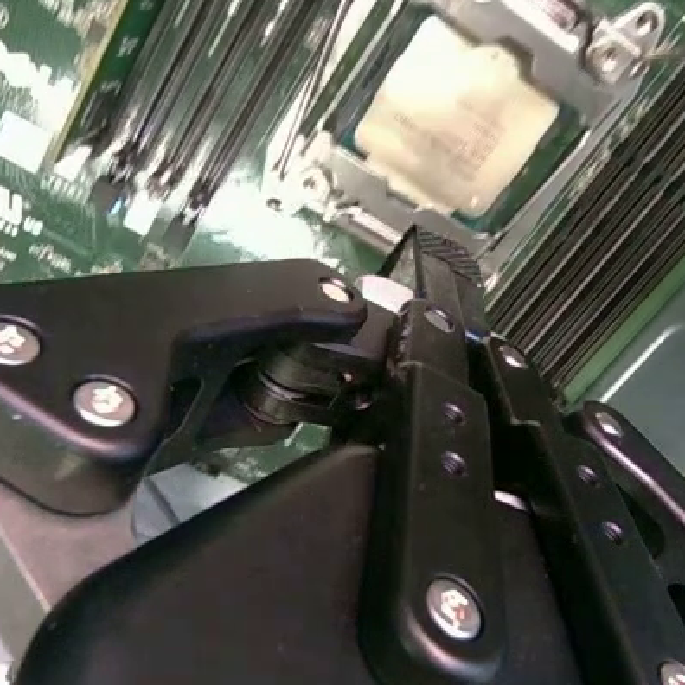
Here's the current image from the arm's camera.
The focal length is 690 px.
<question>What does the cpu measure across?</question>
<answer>0.045 meters.</answer>
